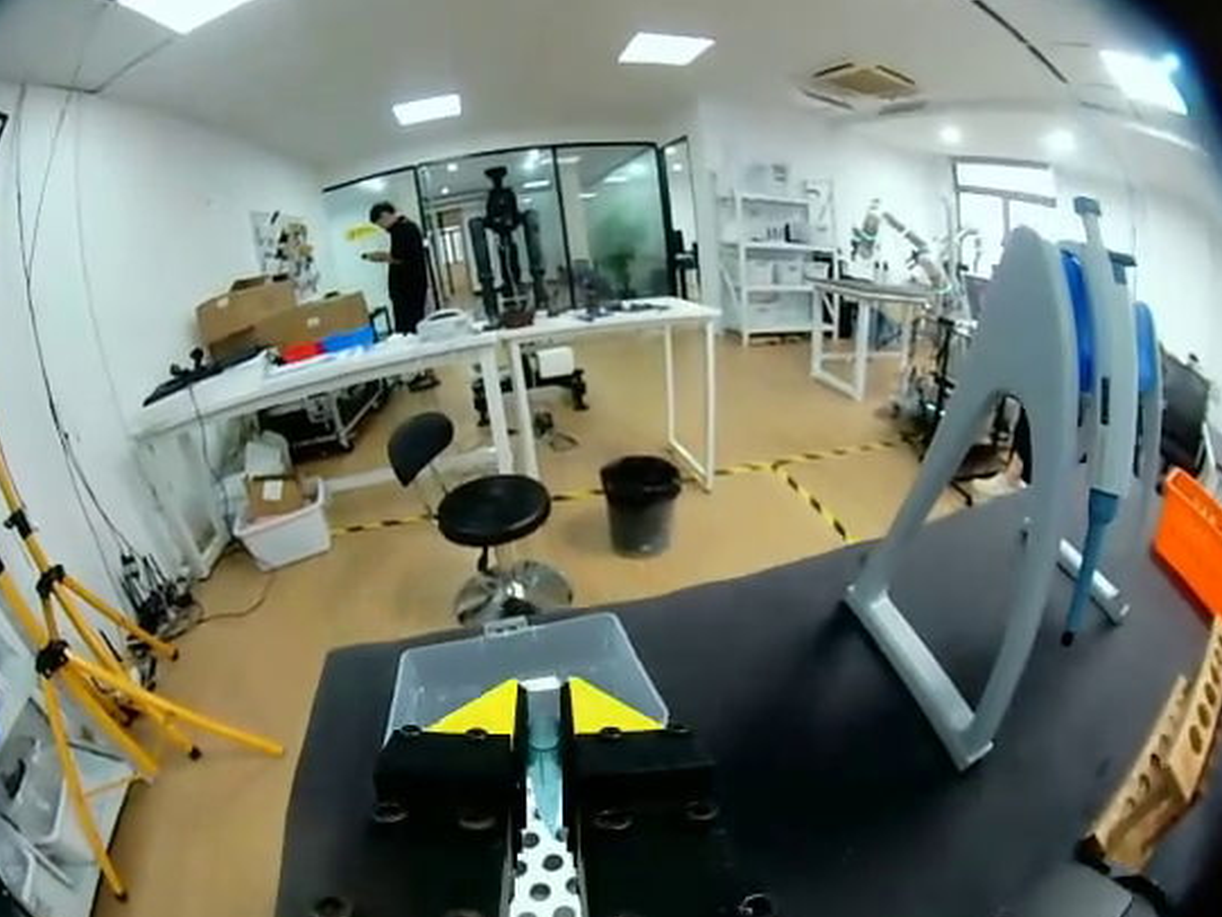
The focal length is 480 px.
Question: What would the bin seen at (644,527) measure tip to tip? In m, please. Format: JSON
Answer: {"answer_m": 0.33}

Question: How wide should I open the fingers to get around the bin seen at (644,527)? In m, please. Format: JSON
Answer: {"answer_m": 0.20}

